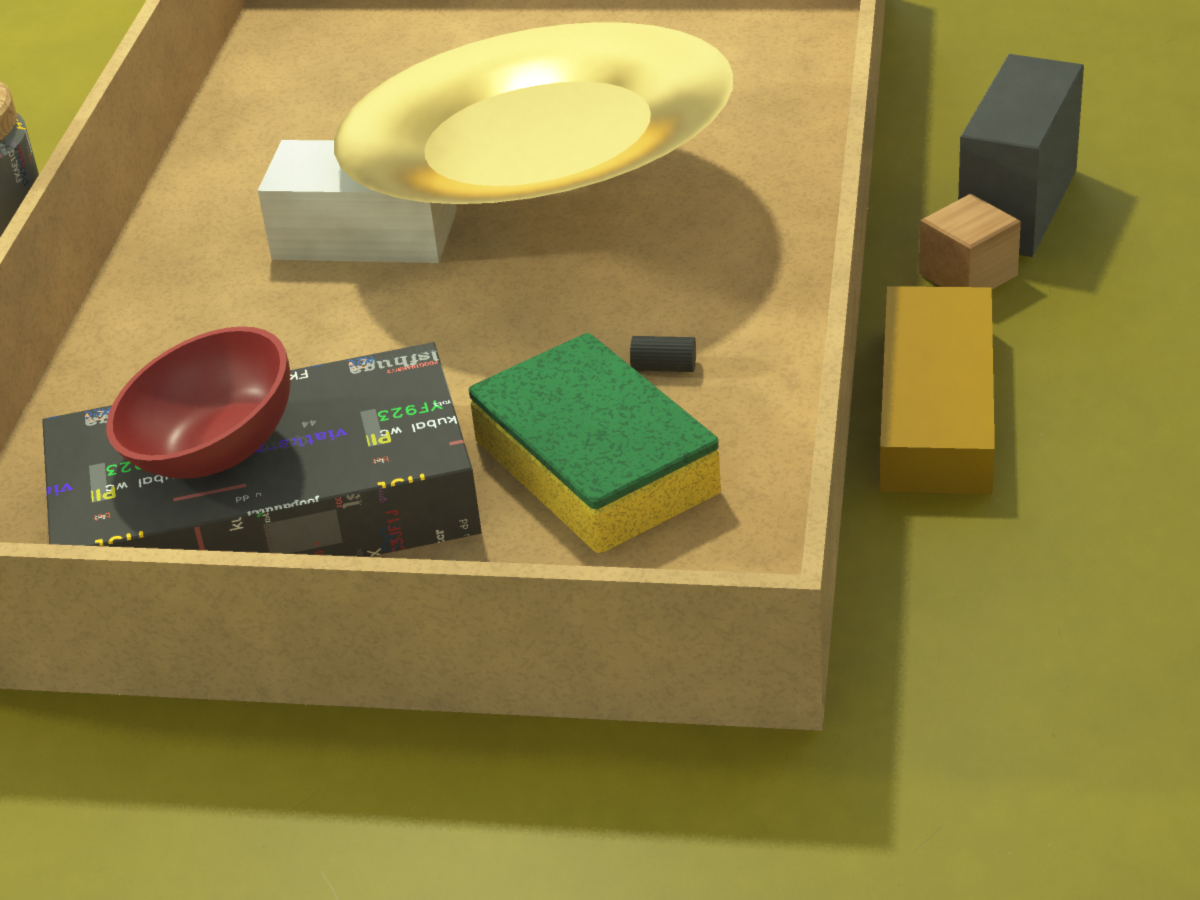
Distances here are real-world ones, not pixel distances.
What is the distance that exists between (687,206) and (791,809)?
0.415 meters

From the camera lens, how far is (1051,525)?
947mm

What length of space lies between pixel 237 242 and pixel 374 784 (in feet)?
1.301

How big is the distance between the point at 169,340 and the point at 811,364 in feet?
1.041

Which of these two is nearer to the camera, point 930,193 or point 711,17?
point 930,193

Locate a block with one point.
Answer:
(938, 391)

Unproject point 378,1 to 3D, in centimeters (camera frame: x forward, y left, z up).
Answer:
(135.8, 13.6, 27.5)

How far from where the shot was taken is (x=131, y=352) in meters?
1.091

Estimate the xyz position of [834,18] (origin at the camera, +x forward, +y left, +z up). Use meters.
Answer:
(1.299, -0.137, 0.253)

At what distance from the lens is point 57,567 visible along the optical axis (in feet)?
2.844

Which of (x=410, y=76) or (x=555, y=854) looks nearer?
(x=555, y=854)

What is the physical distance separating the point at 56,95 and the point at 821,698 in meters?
0.676

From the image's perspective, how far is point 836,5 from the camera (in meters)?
1.311

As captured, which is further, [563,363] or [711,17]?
[711,17]

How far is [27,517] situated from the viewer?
3.273 ft

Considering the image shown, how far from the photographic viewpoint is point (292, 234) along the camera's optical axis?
113.3 cm

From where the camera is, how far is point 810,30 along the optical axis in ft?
4.232

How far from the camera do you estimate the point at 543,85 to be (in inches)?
46.06
